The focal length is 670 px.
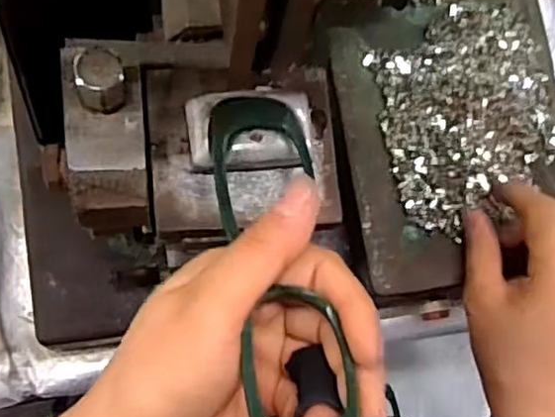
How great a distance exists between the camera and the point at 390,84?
18.45 inches

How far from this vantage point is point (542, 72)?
18.69 inches

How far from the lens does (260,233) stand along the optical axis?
0.798 feet

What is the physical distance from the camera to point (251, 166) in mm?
283

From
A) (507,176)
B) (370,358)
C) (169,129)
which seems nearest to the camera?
(370,358)

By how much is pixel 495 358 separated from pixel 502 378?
13 millimetres

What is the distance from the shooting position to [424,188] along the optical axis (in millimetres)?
442

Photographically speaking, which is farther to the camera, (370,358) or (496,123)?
(496,123)

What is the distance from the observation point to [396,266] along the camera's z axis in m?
0.41

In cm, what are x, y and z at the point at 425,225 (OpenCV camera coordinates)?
(9.7, 1.2, 43.6)

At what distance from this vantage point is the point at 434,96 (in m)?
0.46

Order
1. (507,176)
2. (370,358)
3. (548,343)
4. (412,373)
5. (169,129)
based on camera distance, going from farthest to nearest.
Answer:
(412,373)
(507,176)
(548,343)
(169,129)
(370,358)

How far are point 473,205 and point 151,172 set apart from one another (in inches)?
9.02

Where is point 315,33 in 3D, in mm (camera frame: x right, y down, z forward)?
(26, -121, 483)

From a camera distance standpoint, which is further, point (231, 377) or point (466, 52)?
point (466, 52)

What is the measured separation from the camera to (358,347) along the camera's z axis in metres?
0.23

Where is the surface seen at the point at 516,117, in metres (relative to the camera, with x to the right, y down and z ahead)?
(0.161, -0.060, 0.458)

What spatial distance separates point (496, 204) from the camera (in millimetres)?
431

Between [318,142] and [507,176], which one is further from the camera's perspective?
[507,176]

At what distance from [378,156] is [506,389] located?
16.6cm

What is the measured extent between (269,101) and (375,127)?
17.3 centimetres

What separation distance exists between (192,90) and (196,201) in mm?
50
